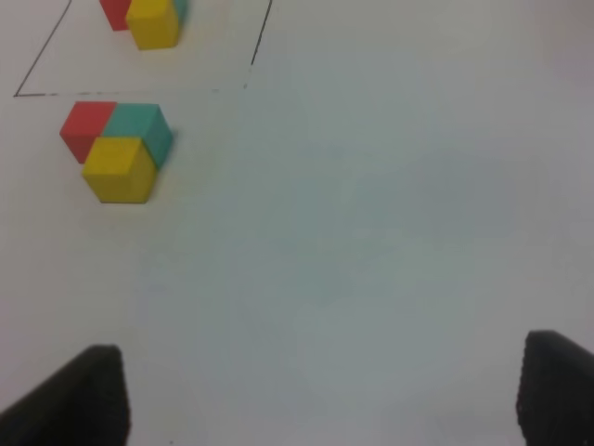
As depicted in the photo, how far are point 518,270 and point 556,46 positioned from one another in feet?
0.81

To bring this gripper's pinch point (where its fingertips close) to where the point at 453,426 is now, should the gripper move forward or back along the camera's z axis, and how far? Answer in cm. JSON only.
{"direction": "forward", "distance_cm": 20.1}

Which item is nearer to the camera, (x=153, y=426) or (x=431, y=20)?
(x=153, y=426)

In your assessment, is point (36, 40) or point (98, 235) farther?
point (36, 40)

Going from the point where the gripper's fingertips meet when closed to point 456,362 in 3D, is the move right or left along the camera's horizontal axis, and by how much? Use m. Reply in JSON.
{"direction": "right", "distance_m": 0.092}

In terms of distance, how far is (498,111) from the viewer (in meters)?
0.47

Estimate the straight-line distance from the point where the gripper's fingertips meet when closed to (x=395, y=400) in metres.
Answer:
0.23

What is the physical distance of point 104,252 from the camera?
0.42 meters

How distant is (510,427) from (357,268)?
0.438ft

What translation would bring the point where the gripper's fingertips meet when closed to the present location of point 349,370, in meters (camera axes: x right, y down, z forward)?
(0.028, 0.059, 0.226)

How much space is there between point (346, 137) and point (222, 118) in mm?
112

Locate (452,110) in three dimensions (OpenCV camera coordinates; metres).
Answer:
(0.128, -0.094, 0.472)

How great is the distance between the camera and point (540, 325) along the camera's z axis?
1.153 feet

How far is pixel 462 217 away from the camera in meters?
0.41

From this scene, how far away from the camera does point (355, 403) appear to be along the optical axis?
0.33 meters

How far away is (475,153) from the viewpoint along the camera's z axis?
1.448 ft

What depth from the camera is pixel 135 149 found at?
425mm

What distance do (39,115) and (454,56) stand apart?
14.89 inches

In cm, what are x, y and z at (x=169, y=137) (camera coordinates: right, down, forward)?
(-10.8, -7.2, 47.4)

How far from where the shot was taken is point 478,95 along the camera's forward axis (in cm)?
48.0

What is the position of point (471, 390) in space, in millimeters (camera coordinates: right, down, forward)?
(101, 97, 332)

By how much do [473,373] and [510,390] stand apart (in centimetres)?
2.1

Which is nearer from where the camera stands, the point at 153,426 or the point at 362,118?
the point at 153,426

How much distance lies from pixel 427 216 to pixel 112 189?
0.771 ft

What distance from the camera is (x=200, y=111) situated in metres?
0.50
